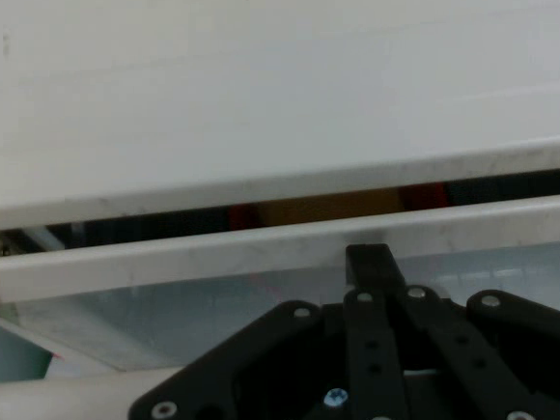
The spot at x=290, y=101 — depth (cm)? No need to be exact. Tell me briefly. Measured from the camera, the spot at x=290, y=101 is 19 cm away.
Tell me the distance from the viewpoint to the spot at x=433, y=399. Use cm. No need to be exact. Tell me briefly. In camera coordinates, the spot at x=433, y=399 has a depth of 11 cm.
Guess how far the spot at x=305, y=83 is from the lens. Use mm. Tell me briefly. The spot at x=305, y=83 appears at a camera distance of 193 mm.
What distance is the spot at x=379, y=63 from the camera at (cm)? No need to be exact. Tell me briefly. In this image, the depth of the spot at x=379, y=63 is roughly 19 cm.
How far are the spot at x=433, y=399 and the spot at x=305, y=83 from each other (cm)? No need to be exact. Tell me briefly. The distance separating the spot at x=433, y=399 and the spot at x=305, y=83 is roughly 11 cm.
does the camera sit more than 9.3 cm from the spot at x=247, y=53 Yes.
